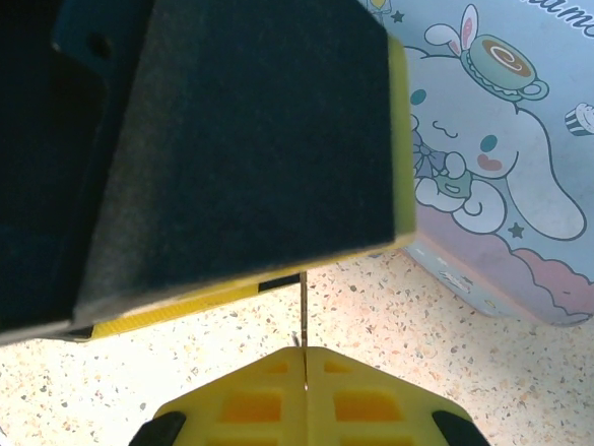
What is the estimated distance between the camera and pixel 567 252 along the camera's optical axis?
0.483ft

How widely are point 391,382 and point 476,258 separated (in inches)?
3.74

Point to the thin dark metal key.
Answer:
(303, 303)

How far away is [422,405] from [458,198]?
109mm

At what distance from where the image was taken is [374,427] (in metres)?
0.060

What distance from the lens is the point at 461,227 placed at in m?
0.154

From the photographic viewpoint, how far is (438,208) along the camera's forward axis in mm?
157

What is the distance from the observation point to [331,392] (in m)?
0.071

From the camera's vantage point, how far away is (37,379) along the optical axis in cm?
23.7

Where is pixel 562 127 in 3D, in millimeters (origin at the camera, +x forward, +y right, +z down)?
(157, 107, -38)

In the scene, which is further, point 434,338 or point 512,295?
point 434,338

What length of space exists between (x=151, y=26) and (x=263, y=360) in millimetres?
65

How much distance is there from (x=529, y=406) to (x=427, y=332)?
0.202ft

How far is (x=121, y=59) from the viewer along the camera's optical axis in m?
0.041

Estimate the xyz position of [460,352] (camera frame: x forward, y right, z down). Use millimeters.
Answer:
(213, 88, 70)

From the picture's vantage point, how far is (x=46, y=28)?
4.3cm

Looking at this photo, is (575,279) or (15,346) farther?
(15,346)

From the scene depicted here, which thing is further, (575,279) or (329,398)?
(575,279)
